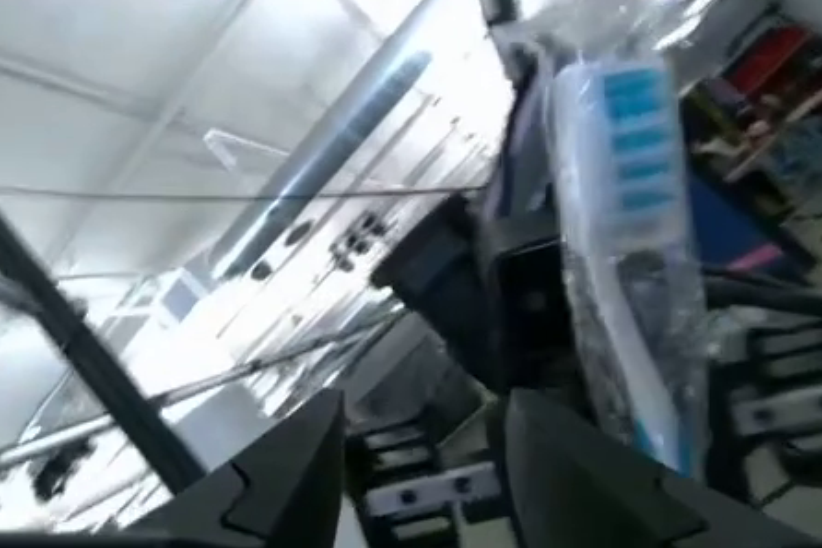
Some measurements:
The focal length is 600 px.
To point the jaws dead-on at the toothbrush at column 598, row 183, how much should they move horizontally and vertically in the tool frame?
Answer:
3.2 cm right; 3.9 cm up
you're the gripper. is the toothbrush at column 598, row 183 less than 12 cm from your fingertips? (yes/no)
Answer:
yes
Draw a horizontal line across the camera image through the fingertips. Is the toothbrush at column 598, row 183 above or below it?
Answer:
above
